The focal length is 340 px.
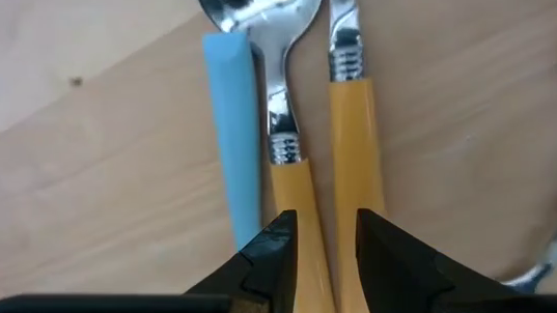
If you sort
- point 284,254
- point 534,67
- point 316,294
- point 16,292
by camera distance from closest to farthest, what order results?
point 284,254 → point 534,67 → point 316,294 → point 16,292

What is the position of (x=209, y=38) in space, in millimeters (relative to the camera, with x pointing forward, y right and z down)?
(109, -22, -37)

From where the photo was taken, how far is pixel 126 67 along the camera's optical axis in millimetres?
122

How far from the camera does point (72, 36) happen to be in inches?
4.85

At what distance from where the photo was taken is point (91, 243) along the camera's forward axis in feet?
0.47

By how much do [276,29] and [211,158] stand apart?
0.166ft

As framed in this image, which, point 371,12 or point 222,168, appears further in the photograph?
point 222,168

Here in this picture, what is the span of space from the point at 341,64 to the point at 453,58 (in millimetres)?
35

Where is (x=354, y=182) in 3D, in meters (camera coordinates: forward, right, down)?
(0.110, 0.025, 0.009)

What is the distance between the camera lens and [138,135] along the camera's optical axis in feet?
0.42

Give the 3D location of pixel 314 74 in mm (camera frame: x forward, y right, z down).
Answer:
(109, 12, -27)

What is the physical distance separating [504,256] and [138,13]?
0.499ft

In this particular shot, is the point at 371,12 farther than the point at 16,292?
No

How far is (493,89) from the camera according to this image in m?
0.10

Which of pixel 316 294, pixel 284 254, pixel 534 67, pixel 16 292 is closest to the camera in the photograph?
pixel 284 254

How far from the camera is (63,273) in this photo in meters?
0.15

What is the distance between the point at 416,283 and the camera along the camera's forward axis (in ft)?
0.20

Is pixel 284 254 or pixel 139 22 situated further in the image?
pixel 139 22

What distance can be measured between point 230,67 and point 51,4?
7.1cm

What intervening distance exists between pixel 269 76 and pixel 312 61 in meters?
0.01

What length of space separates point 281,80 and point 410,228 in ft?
0.23

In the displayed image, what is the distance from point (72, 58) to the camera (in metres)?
0.12

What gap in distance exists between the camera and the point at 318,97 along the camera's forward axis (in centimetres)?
11.1
